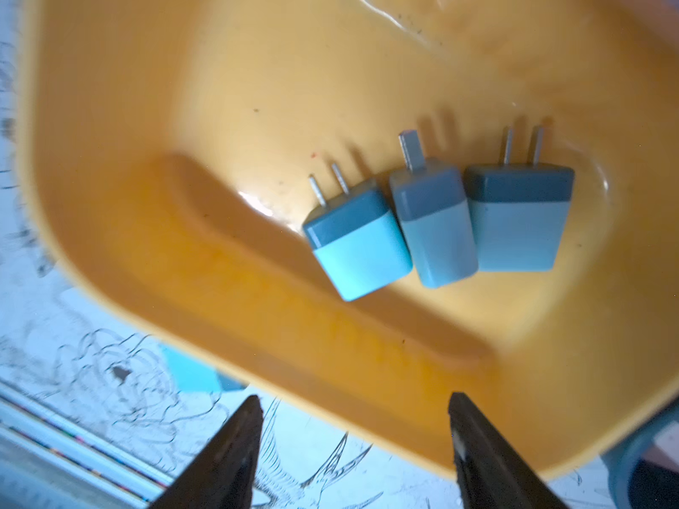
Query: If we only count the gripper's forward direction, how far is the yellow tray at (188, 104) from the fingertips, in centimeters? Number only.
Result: 9.6
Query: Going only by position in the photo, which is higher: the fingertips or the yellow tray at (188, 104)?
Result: the yellow tray at (188, 104)
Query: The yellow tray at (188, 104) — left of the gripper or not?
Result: yes
